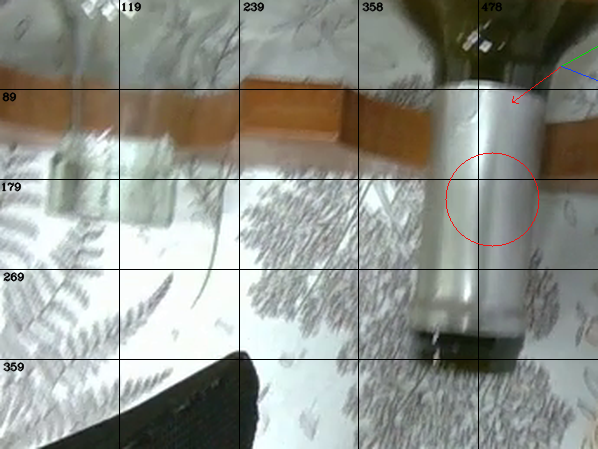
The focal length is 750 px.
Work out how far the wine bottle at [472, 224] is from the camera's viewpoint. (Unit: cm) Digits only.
17.3

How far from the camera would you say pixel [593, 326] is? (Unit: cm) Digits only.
19.9

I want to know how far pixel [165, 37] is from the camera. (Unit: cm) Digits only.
23.0

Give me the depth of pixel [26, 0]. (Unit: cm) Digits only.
26.7

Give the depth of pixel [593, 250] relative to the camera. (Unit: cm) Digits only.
20.4

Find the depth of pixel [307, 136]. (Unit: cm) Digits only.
18.9

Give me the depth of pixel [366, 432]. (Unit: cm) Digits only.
21.0

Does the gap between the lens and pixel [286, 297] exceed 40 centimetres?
Nope

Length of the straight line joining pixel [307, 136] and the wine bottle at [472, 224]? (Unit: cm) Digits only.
4.6

